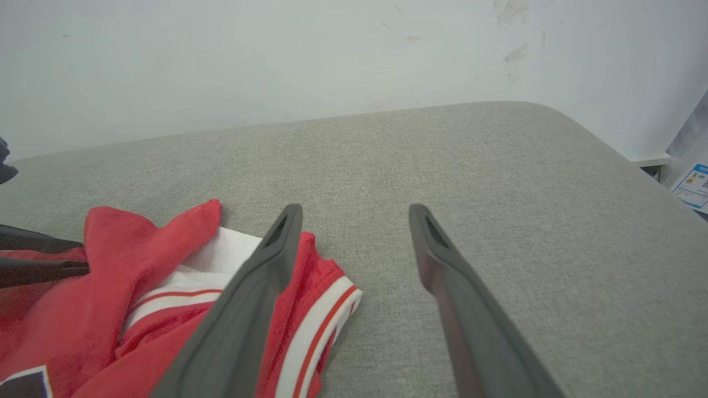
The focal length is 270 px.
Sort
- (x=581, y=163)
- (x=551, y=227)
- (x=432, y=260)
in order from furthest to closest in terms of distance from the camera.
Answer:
(x=581, y=163) > (x=551, y=227) > (x=432, y=260)

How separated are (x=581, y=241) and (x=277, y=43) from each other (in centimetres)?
53.4

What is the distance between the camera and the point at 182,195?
0.287 meters

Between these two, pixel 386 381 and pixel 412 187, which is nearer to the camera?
pixel 386 381

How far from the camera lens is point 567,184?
0.854ft

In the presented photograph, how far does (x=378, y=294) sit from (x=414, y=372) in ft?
0.167

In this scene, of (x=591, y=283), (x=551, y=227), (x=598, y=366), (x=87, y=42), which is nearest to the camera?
(x=598, y=366)

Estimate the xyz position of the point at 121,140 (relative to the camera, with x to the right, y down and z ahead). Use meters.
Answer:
(-0.531, -0.127, 0.602)

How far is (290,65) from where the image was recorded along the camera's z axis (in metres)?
0.519

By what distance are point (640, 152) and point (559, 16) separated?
0.464 meters

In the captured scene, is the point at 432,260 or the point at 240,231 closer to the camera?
the point at 432,260

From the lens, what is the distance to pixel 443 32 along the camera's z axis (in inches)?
19.33

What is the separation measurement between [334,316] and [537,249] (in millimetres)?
164

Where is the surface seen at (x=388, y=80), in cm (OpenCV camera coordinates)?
(7.0, -23.2, 54.2)

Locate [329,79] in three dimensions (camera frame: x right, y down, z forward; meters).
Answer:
(-0.047, -0.232, 0.538)

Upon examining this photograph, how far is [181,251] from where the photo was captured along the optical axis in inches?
7.75

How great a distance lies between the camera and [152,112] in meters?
0.565

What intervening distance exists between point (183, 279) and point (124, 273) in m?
0.034

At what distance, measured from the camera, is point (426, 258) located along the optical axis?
85mm

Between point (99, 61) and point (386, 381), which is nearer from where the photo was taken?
point (386, 381)

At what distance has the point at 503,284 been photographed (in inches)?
7.41

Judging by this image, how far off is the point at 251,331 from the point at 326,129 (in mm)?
349

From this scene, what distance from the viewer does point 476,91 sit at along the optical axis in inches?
22.05
